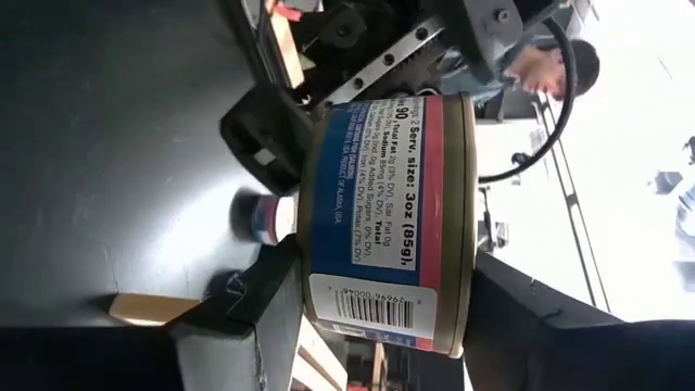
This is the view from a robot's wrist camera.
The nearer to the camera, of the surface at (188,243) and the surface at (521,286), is the surface at (521,286).
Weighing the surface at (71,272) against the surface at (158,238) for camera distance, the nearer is the surface at (71,272).
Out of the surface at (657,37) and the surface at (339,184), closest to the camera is the surface at (339,184).
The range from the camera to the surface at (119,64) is 30.5 centimetres.
